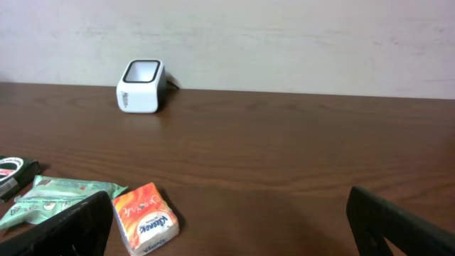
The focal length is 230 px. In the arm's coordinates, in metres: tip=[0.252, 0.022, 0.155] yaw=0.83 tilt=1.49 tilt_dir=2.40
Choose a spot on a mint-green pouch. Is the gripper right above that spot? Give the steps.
Mint-green pouch: pixel (55, 193)
Going straight down, the gripper lands: below the image
Gap right in the image ≈ -0.205 m
Gap up in the image ≈ 0.134 m
Image right, in the arm's axes = (cos(yaw), sin(yaw)) = (cos(0.83), sin(0.83)) = (0.675, 0.738)
Image up, in the arm's axes = (-sin(yaw), cos(yaw)) = (-0.738, 0.675)
Move = gap right × image right + gap up × image up = -0.205 × (0.675, 0.738) + 0.134 × (-0.738, 0.675) = (-0.237, -0.061) m
Target = tip + move = (0.252, 0.022) + (-0.237, -0.061) = (0.015, -0.039) m
Length of the move = √((-0.237)² + (-0.061)²) = 0.245 m
Lined up (within 0.02 m)? 0.245 ≥ 0.02, so no
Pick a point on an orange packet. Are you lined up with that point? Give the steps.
Orange packet: pixel (147, 221)
Going straight down, the gripper lands: below the image
Gap right in the image ≈ -0.082 m
Gap up in the image ≈ 0.093 m
Image right, in the arm's axes = (cos(yaw), sin(yaw)) = (cos(0.83), sin(0.83)) = (0.675, 0.738)
Image up, in the arm's axes = (-sin(yaw), cos(yaw)) = (-0.738, 0.675)
Move = gap right × image right + gap up × image up = -0.082 × (0.675, 0.738) + 0.093 × (-0.738, 0.675) = (-0.124, 0.002) m
Target = tip + move = (0.252, 0.022) + (-0.124, 0.002) = (0.128, 0.024) m
Length of the move = √((-0.124)² + 0.002²) = 0.124 m
Lined up (within 0.02 m)? 0.124 ≥ 0.02, so no
